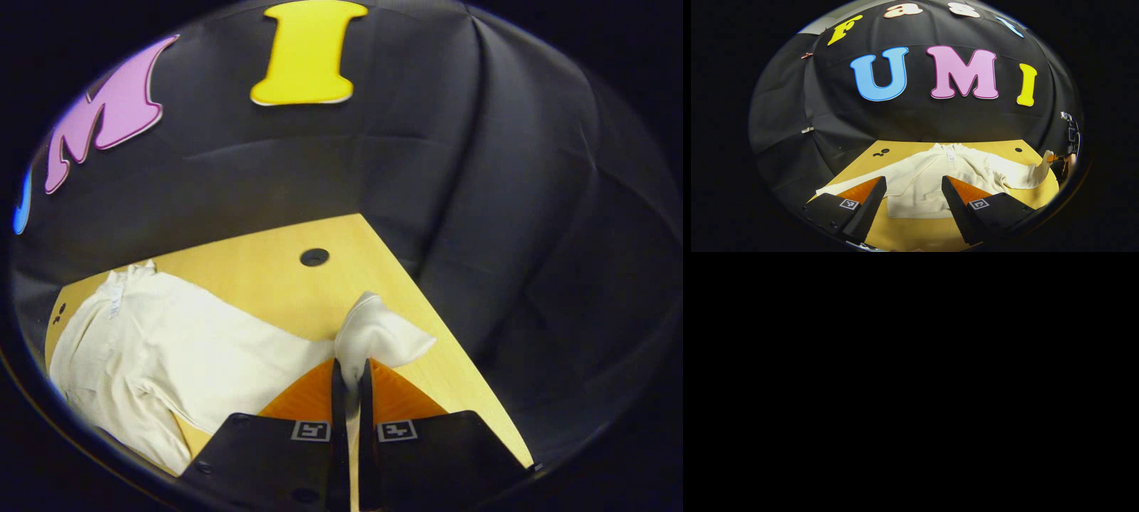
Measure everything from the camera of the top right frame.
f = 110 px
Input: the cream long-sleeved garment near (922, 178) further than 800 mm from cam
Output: no
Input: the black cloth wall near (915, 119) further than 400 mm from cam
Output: yes
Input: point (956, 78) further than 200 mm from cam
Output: yes
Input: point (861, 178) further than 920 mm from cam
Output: no
